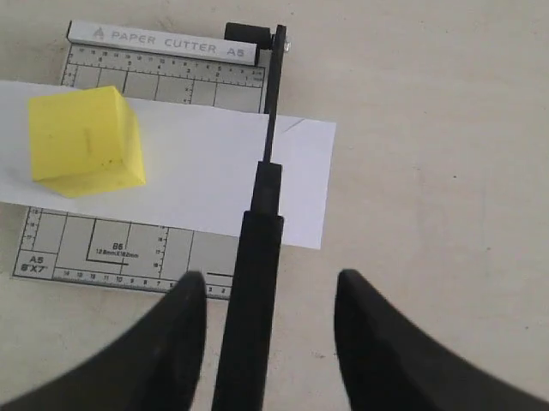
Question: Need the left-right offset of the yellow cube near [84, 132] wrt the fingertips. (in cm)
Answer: left by 12.6 centimeters

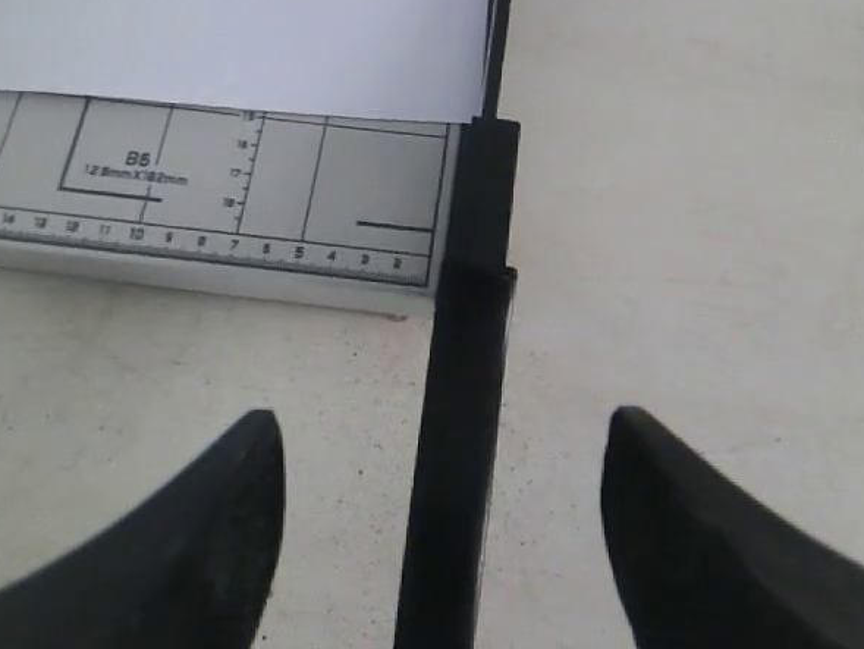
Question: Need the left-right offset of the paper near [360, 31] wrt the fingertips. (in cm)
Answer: left by 2.8 centimeters

